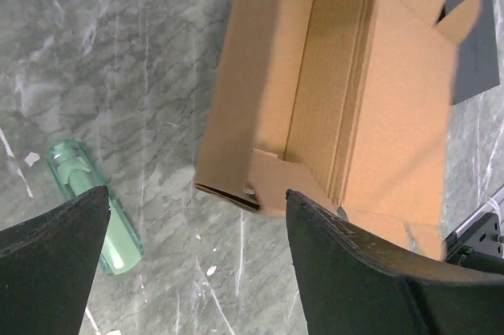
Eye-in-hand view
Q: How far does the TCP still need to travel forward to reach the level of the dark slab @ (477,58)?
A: Projected onto the approach axis, the distance from the fingertips to the dark slab @ (477,58) comes to 23.6 centimeters.
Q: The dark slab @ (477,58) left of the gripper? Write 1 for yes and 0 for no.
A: 0
